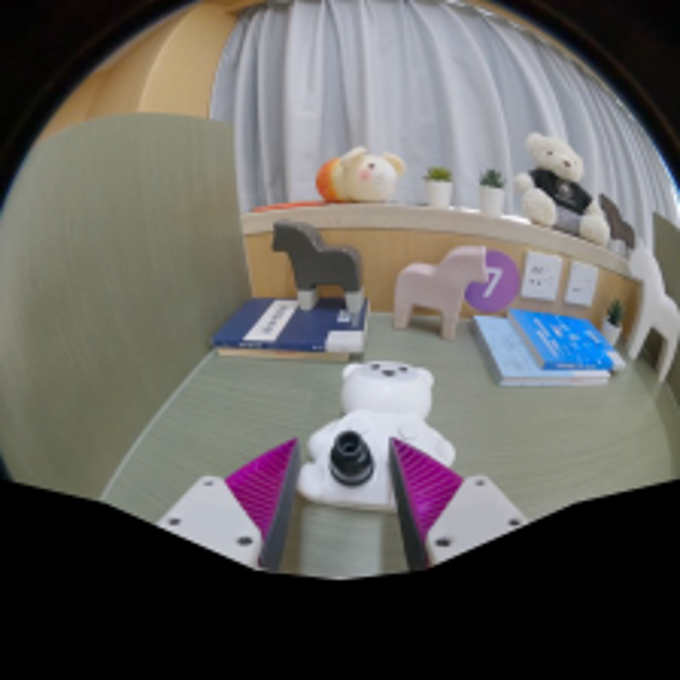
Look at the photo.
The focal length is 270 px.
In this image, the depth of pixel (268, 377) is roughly 341mm.
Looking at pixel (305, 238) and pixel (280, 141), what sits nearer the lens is pixel (305, 238).
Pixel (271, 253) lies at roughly 469mm from the camera.
